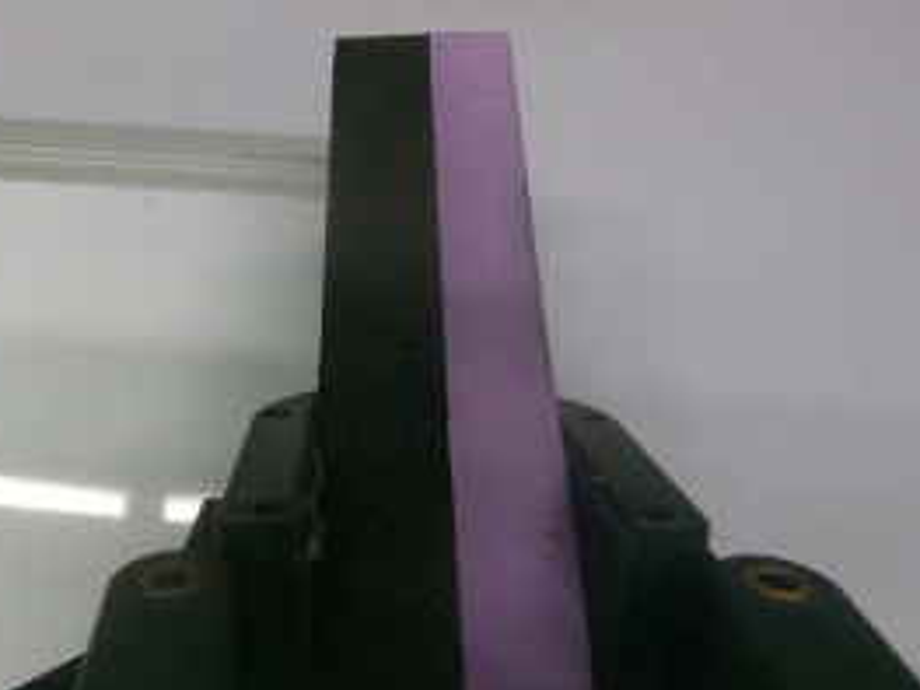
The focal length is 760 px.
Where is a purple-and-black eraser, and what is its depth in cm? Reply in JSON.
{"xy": [449, 604], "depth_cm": 7.9}
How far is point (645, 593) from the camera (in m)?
0.07
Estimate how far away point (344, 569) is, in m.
0.08
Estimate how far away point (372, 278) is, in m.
0.10
